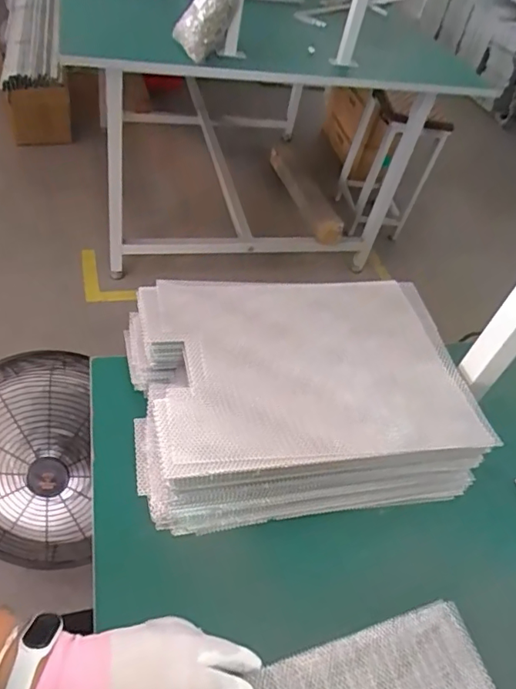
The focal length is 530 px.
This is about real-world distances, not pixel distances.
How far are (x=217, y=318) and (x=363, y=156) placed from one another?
179.7cm

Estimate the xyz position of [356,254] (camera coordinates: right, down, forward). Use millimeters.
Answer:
(348, -317, 1915)

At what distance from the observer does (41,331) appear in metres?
1.669

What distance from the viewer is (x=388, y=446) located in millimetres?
521

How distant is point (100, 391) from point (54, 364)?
47.2 centimetres

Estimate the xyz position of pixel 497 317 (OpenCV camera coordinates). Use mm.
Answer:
(246, -28, 565)

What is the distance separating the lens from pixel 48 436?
3.248 ft

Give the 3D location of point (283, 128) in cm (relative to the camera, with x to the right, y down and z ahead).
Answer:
(10.7, -92.0, 229.8)

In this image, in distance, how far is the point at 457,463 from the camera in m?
0.559

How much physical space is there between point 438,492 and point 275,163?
1836 mm

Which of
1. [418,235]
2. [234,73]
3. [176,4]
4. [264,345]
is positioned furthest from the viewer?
[418,235]

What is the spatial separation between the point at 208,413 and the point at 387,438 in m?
0.177

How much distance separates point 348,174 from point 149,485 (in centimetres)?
194.7

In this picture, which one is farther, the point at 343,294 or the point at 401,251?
the point at 401,251

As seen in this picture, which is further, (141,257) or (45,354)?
(141,257)

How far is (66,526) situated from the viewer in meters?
1.027

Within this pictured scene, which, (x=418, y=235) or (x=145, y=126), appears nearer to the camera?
(x=418, y=235)

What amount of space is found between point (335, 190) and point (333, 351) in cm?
184.7

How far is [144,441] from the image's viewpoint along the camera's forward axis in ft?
1.708

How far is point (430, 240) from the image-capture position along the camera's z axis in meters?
2.080

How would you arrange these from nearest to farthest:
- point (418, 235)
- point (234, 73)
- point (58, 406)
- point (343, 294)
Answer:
point (343, 294), point (58, 406), point (234, 73), point (418, 235)

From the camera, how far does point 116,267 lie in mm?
1746

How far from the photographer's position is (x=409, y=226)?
2.082m
